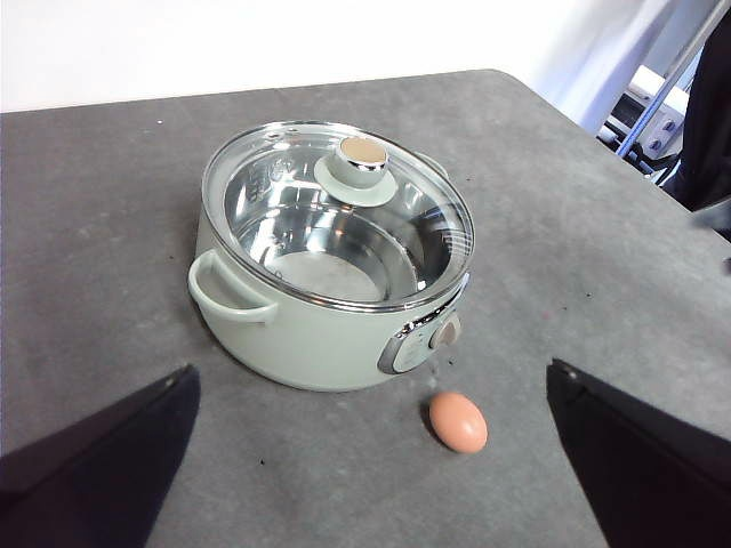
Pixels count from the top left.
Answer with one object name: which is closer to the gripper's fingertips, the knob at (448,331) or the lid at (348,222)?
the knob
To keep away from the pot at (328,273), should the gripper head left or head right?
right
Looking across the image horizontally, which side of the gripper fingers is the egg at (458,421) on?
right
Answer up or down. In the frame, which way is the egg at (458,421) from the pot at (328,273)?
down
